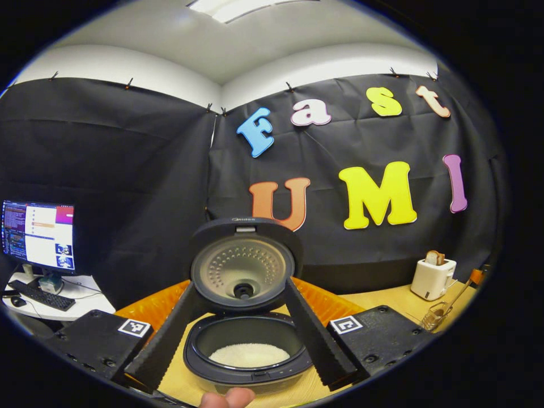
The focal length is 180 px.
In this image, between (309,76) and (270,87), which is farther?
(270,87)

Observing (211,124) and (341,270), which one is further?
(211,124)

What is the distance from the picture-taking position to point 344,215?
28.18 inches

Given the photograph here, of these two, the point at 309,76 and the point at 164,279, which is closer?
the point at 164,279

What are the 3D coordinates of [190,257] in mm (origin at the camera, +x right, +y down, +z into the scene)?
(-132, 102, 262)

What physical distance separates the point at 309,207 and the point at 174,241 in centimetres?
71.1

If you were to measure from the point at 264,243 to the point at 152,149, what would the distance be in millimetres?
855

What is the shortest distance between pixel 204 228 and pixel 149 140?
82.4 centimetres

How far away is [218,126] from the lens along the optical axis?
108.1 centimetres

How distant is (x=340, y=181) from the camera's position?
2.411ft

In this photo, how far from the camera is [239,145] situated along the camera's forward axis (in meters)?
1.002

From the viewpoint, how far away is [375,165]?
2.165 ft

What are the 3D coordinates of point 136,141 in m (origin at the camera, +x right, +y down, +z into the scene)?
(-0.665, -0.366, 0.663)

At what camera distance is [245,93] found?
1369 millimetres

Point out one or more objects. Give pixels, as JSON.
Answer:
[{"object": "monitor", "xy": [38, 235]}, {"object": "rice cooker", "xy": [247, 345]}, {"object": "small white side table", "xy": [78, 294]}, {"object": "keyboard", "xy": [40, 294]}]

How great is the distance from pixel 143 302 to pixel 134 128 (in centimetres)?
97.4

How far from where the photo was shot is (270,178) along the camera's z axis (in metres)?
0.898

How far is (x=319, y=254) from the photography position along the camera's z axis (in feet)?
2.411
